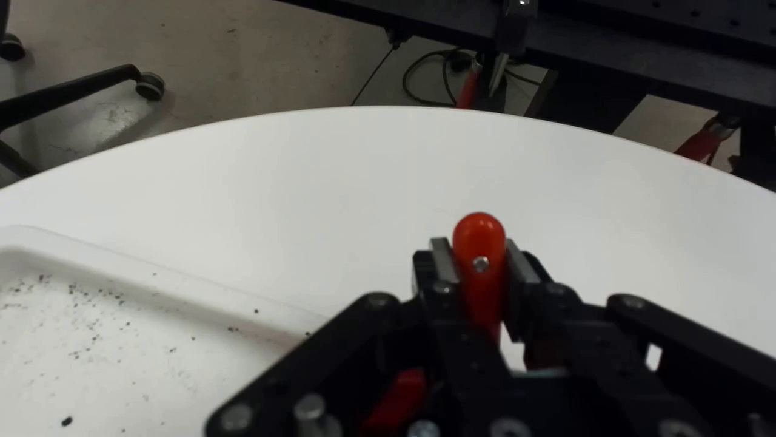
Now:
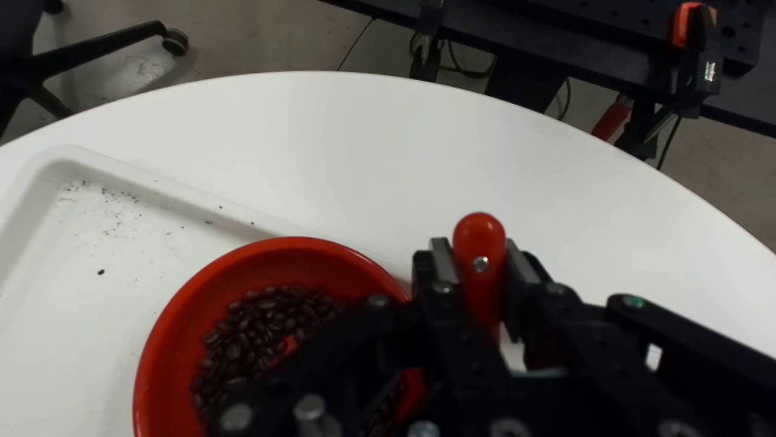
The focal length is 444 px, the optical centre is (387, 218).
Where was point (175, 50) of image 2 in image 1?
[150, 95]
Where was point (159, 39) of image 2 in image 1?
[132, 83]
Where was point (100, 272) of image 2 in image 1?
[66, 421]
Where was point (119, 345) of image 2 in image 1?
out of view
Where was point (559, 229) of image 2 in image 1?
[722, 305]
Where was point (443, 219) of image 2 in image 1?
hidden
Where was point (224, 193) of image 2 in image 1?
[251, 280]
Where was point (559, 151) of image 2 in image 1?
[697, 197]
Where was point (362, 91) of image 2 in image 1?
[428, 130]
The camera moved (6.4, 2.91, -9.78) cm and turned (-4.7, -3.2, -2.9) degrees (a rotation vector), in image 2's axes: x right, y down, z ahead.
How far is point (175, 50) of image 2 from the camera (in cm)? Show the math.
In image 1: (150, 95)
Lens distortion: small
Corrected for the turn = (150, 95) rotated by (4.7, 3.2, 2.9) degrees = (182, 47)
Shift in x = 182 - 175 = 7 px, too small to triangulate
Depth by eye: about 120.6 cm
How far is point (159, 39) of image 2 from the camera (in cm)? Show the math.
In image 1: (132, 83)
Lens distortion: small
Corrected for the turn = (132, 83) rotated by (4.7, 3.2, 2.9) degrees = (165, 35)
Shift in x = 165 - 159 = 6 px, too small to triangulate
Depth by eye: about 124.3 cm
